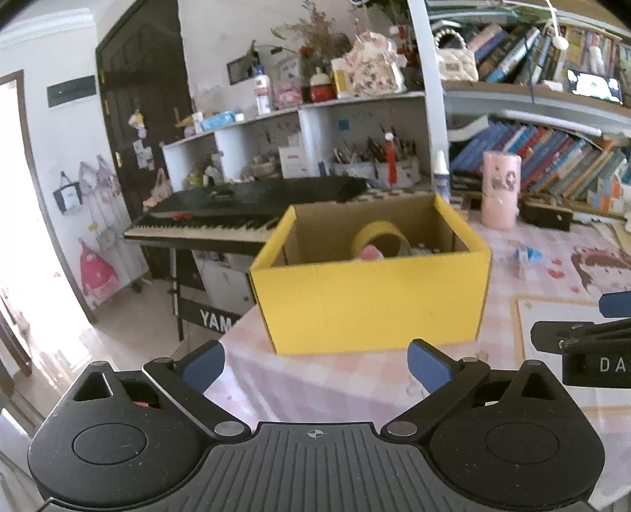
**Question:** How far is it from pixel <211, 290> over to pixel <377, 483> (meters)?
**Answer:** 1.612 m.

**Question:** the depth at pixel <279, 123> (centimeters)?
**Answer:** 115.7 cm.

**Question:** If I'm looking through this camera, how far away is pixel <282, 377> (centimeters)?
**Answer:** 33.1 cm.

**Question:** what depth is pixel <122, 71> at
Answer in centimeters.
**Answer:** 141.9 cm.

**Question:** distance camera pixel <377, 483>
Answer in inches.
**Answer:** 1.7 in.

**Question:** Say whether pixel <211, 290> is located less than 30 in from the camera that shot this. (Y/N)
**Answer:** N.

